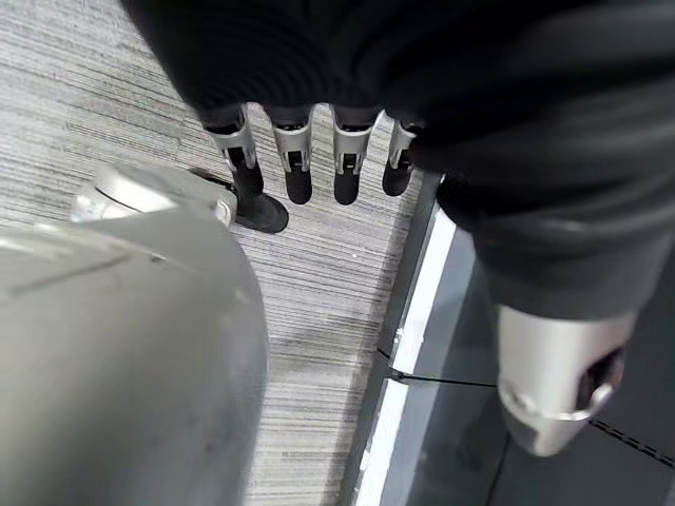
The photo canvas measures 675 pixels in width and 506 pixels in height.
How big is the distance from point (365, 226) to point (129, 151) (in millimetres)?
420

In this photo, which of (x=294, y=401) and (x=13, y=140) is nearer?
(x=13, y=140)

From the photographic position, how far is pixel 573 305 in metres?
0.056

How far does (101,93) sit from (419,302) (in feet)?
1.995

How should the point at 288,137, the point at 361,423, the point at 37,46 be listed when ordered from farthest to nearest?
1. the point at 361,423
2. the point at 37,46
3. the point at 288,137

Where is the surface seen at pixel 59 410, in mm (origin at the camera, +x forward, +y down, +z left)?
(72, 30, 62)

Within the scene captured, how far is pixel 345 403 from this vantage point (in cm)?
73.7

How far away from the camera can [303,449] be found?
723mm

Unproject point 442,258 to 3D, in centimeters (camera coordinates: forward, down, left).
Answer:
(58.4, -2.3, -17.2)

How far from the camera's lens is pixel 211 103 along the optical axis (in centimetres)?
9.0

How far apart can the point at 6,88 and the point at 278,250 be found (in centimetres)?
44.4

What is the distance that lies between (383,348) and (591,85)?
71.2cm

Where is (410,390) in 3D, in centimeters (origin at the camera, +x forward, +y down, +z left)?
(60.3, 21.7, -11.9)

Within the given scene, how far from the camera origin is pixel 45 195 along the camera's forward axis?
0.494m

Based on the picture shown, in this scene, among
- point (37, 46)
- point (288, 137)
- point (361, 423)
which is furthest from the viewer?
point (361, 423)

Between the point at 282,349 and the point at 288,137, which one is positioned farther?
the point at 282,349

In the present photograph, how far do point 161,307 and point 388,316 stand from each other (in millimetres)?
634

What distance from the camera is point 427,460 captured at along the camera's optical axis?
650mm

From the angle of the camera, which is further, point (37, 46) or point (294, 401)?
point (294, 401)

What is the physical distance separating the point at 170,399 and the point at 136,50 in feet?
1.989

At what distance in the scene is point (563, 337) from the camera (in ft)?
0.199

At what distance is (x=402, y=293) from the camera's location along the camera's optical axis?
70.2cm

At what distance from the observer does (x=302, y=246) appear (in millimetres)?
638
